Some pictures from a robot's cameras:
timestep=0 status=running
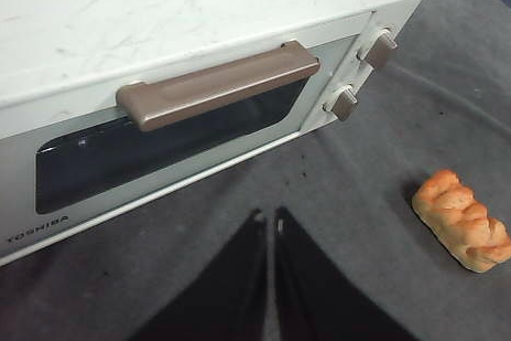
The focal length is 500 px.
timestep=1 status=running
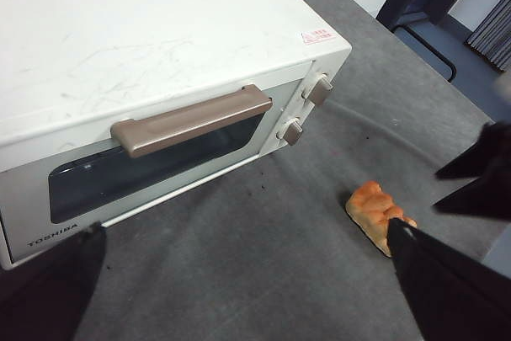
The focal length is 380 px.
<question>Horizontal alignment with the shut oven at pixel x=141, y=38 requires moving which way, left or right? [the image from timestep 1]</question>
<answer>Left, judging by the image.</answer>
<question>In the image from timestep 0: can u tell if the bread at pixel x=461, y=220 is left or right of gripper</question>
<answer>Hmm, right.</answer>
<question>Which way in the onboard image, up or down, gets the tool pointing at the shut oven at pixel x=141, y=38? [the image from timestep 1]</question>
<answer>Up from the camera's view.</answer>
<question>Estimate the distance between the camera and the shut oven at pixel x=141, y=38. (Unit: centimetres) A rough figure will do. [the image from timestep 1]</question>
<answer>The shut oven at pixel x=141, y=38 sits about 31 cm away.</answer>
